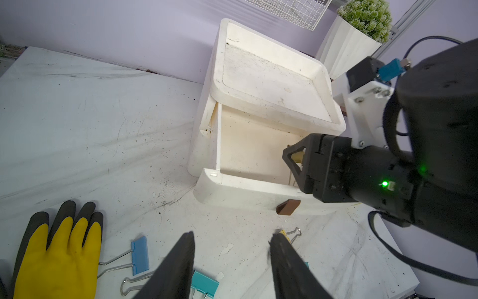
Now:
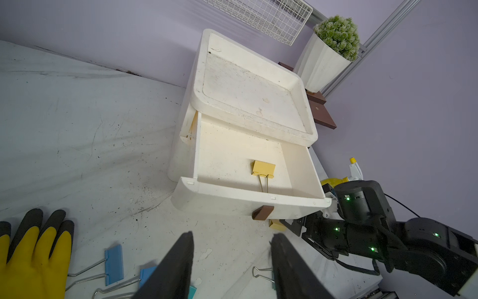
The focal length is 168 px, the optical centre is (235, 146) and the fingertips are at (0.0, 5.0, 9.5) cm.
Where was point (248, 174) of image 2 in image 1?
[270, 167]
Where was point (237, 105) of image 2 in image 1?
[258, 95]
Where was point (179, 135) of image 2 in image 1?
[199, 129]
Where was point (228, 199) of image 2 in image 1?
[252, 191]
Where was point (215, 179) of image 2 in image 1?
[237, 172]
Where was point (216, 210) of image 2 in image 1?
[239, 203]
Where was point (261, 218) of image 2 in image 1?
[286, 213]
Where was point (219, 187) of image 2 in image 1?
[243, 179]
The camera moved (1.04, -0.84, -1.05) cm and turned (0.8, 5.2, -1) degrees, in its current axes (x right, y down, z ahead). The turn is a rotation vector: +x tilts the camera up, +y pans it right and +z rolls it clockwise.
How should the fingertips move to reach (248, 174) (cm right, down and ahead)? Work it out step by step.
In image 1: (270, 167)
Lens distortion: small
Corrected for the turn = (270, 167) rotated by (-0.8, -5.2, 1) degrees = (254, 170)
Disparity in x = 254 − 248 = 6 px, too small to triangulate
Depth by eye ≈ 33.3 cm
Right of the camera ≈ 2.6 cm
Down from the camera ≈ 5.1 cm
Offset = (right, down, depth) − fingertips = (2.6, 5.1, 33.3) − (0.0, 5.0, 9.5) = (2.6, 0.1, 23.8) cm
Between the fingers? no
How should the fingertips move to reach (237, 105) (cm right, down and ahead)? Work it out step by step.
In image 1: (258, 95)
Lens distortion: small
Corrected for the turn = (258, 95) rotated by (-0.8, -5.2, 1) degrees = (243, 98)
Disparity in y = 98 − 105 = -7 px, too small to triangulate
Depth by eye ≈ 30.9 cm
Right of the camera ≈ 0.4 cm
Down from the camera ≈ -7.2 cm
Offset = (right, down, depth) − fingertips = (0.4, -7.2, 30.9) − (0.0, 5.0, 9.5) = (0.4, -12.2, 21.4) cm
Between the fingers? no
